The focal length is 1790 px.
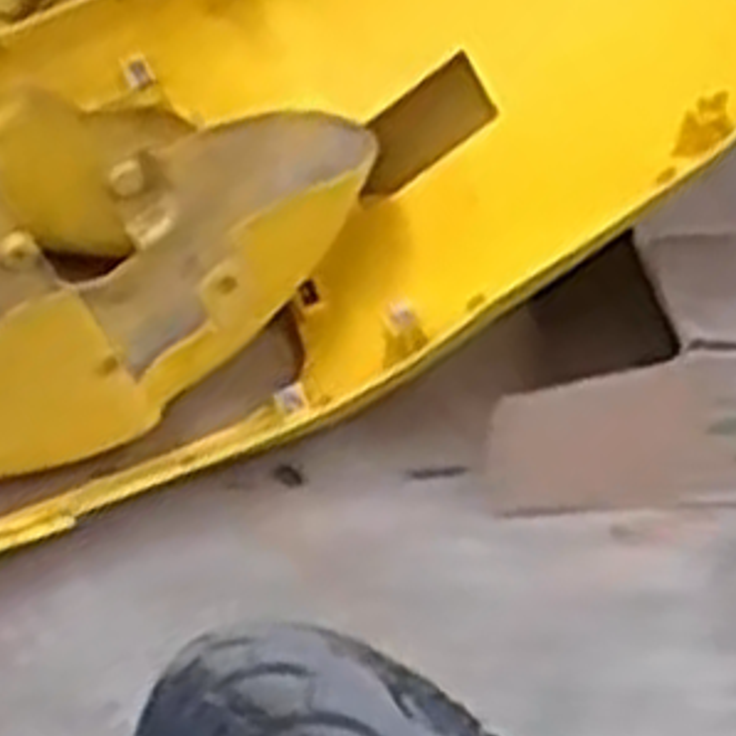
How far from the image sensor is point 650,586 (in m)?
0.977

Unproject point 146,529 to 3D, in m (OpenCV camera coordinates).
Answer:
(-0.122, 0.089, 0.976)

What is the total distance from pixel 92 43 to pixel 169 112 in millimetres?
75

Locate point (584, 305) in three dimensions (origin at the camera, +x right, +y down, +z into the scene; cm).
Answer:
(12.6, -3.7, 106.8)

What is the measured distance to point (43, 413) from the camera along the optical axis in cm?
92.7

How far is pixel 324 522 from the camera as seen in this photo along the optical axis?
0.991 metres

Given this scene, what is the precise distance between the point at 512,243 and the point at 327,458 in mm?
162

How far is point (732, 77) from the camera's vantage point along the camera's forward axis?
950mm

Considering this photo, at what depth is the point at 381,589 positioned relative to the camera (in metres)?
0.951

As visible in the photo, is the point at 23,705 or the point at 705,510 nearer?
the point at 23,705

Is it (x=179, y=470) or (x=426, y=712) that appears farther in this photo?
(x=179, y=470)

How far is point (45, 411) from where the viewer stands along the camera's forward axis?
92.7cm

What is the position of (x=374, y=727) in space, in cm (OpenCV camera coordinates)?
(0.2, 9.2, 45.7)

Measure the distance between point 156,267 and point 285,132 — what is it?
0.361 ft

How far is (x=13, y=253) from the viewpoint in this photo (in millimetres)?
1022

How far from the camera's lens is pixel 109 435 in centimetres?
97.7

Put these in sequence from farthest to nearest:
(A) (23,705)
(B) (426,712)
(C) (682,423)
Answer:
(C) (682,423)
(A) (23,705)
(B) (426,712)

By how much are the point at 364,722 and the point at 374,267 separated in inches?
25.30

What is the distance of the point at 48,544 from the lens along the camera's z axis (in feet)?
3.140

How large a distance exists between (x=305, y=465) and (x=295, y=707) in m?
0.544

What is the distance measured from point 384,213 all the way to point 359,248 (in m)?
0.026

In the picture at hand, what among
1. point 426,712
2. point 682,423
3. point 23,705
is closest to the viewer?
point 426,712

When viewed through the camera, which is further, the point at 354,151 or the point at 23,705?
the point at 354,151
